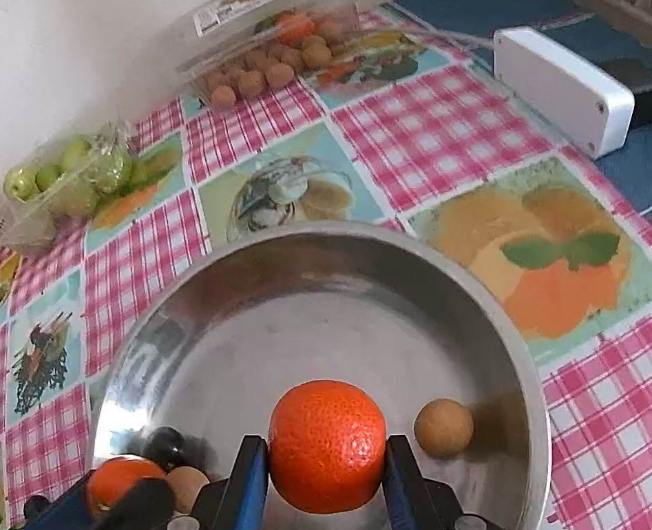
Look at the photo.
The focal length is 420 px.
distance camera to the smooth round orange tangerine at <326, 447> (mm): 101
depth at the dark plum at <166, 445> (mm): 193
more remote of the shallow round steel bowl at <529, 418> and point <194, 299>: point <194, 299>
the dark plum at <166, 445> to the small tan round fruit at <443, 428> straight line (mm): 139
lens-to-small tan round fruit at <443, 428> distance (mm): 159
